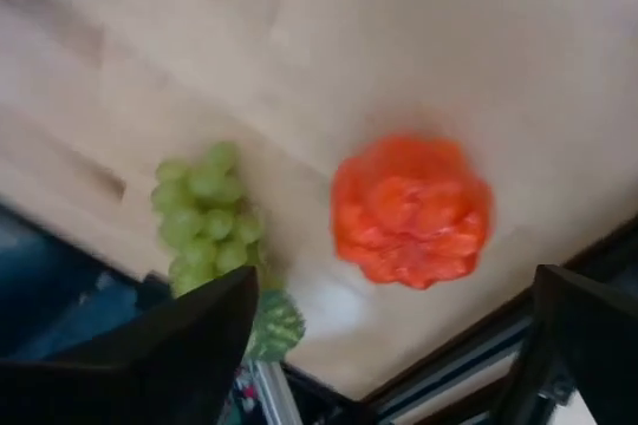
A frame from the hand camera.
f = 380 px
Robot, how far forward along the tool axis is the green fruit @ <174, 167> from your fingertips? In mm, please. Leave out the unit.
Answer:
105
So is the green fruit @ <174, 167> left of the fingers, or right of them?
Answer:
left
